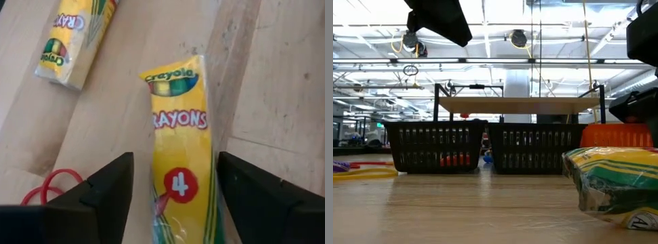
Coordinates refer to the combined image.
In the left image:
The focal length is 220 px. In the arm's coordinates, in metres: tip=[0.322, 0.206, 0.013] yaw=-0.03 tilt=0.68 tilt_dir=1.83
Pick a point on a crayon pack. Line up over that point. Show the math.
Crayon pack: pixel (182, 156)
Where the gripper would land: (175, 159)
Offset right in the image ~ 0.005 m
Offset up in the image ~ 0.000 m
Image right, in the arm's axes = (cos(yaw), sin(yaw)) = (cos(-0.03), sin(-0.03)) = (1.000, -0.030)
Image up, in the arm's axes = (-sin(yaw), cos(yaw)) = (0.030, 1.000)
Move = offset right * image right + offset up * image up = 0.005 * (1.000, -0.030) + 0.000 * (0.030, 1.000) = (0.005, 0.000) m
New position = tip + move = (0.322, 0.206) + (0.005, 0.000) = (0.327, 0.206) m
Length of the move = sqrt(0.005**2 + 0.000**2) = 0.005 m
Lined up before the move (within 0.02 m)? 0.005 < 0.02, so yes
